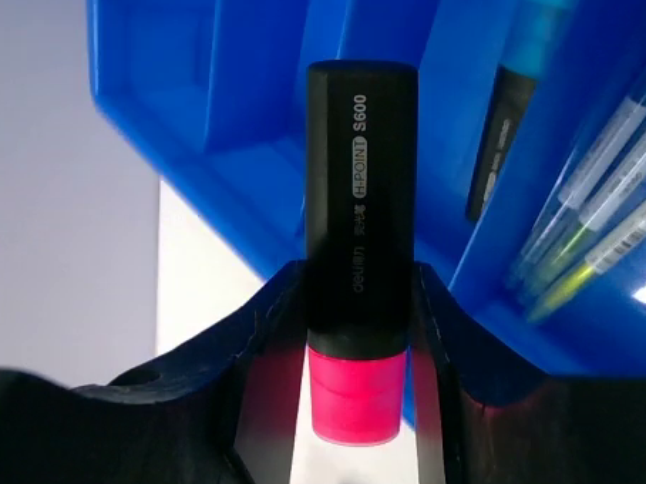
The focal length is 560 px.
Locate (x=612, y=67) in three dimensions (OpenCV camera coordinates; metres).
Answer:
(0.101, -0.061, 0.182)

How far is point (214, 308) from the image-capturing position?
0.510 m

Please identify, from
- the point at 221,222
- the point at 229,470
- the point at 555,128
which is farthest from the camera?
the point at 221,222

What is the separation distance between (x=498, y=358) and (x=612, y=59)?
0.473 ft

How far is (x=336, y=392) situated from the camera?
144mm

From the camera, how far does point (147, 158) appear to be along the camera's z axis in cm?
31.4

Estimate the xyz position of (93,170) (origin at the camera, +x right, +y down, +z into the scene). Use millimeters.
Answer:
(-183, -58, 463)

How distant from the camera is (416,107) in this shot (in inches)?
4.81

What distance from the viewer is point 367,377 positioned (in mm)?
141

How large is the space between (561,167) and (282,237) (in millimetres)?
131

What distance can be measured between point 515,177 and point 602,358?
9.8 centimetres

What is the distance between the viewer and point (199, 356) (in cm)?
8.8

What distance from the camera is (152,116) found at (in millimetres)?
338

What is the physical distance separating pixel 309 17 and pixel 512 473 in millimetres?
291

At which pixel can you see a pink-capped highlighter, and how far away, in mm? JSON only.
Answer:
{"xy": [362, 195], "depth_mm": 125}

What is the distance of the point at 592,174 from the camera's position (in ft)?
0.657

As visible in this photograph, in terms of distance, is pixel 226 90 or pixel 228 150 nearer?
pixel 226 90

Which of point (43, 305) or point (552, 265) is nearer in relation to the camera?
point (552, 265)
